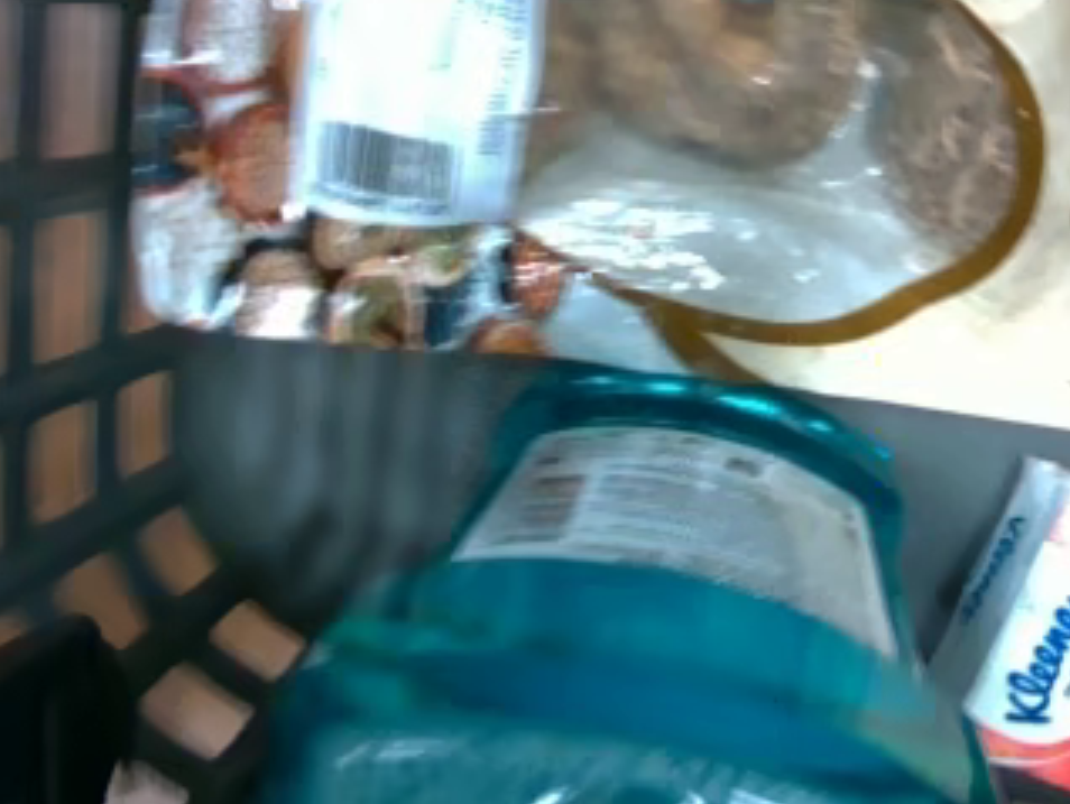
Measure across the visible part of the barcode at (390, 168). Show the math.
Real size ≈ 2.3 cm
Edge pixels: (322, 157), (452, 179)
Size in the image = √((452 - 322)² + (179 - 157)²) = 132 px
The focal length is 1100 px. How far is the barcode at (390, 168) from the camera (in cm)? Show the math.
Depth = focal length · real size / size in the image = 1100 · 2.3 / 132 = 19.2 cm
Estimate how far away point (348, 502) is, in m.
0.24
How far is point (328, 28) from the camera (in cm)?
18.8
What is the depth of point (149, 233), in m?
0.20
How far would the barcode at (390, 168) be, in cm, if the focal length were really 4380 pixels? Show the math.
Depth = focal length · real size / size in the image = 4380 · 2.3 / 132 = 76.3 cm
